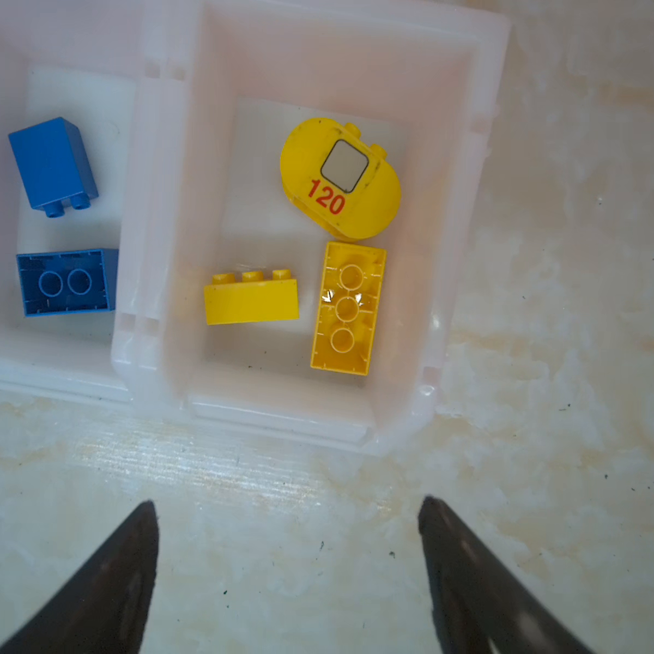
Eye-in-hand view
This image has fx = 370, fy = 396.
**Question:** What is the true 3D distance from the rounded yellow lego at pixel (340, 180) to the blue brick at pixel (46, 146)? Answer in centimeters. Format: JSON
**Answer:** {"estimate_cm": 15.9}

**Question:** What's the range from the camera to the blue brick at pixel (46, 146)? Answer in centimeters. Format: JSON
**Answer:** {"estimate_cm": 19.7}

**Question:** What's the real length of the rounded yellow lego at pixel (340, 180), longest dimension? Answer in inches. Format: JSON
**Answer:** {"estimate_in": 2.5}

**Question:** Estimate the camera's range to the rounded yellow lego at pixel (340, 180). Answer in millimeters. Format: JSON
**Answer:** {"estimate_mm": 179}

